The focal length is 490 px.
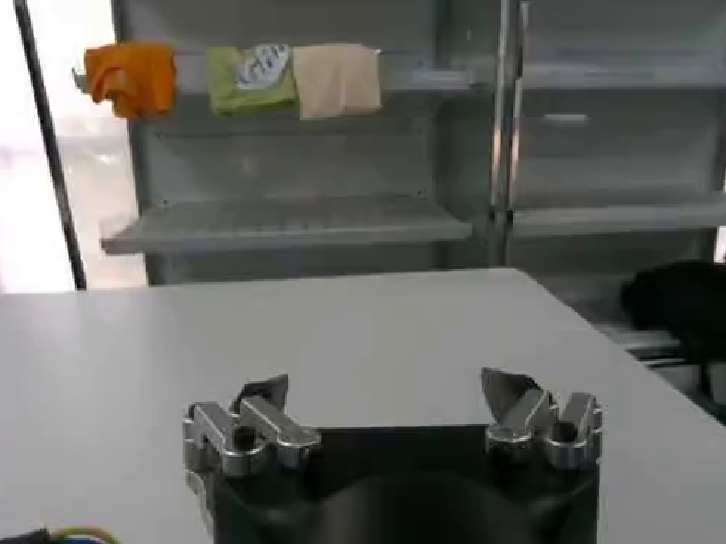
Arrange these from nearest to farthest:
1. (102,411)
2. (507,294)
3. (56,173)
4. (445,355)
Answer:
(102,411), (445,355), (507,294), (56,173)

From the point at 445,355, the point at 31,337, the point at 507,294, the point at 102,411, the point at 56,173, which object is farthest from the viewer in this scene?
the point at 56,173

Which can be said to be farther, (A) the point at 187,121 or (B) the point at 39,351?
(A) the point at 187,121

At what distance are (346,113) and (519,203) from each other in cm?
66.8

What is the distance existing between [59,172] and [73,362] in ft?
2.392

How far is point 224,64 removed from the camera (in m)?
1.098

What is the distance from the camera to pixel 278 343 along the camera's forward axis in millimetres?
501

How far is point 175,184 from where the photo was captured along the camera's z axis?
4.996 feet

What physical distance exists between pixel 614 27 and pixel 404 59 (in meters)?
0.675

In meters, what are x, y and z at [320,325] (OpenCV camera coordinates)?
(-0.047, 0.060, 0.543)

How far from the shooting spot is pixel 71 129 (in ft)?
5.461

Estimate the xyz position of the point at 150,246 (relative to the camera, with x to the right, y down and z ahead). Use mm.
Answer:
(-506, -61, 1178)

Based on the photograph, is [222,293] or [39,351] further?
[222,293]

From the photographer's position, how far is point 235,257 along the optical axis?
5.170 ft

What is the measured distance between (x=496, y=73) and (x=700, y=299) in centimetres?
82.8

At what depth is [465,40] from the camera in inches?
49.50

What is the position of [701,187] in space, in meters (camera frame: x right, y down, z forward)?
(1.186, -0.297, 1.669)

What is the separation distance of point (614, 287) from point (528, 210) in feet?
1.724

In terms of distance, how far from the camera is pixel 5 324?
0.563 m

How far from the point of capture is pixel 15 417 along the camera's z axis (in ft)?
1.282

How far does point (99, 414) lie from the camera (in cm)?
39.2

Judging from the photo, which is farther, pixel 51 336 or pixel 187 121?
pixel 187 121

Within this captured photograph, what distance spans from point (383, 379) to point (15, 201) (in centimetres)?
183.0
